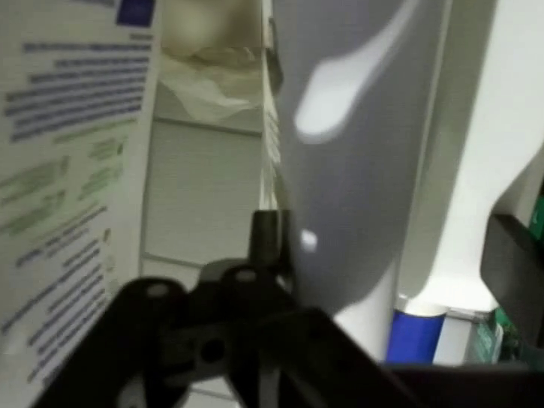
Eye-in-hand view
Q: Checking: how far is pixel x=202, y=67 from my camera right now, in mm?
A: 191 mm
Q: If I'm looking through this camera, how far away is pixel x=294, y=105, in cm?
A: 12.4 cm
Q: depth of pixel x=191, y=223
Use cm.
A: 27.9 cm
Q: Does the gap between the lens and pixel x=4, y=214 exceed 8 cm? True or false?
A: true
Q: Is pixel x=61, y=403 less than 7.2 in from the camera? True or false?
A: true
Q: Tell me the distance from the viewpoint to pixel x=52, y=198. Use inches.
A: 4.9 in
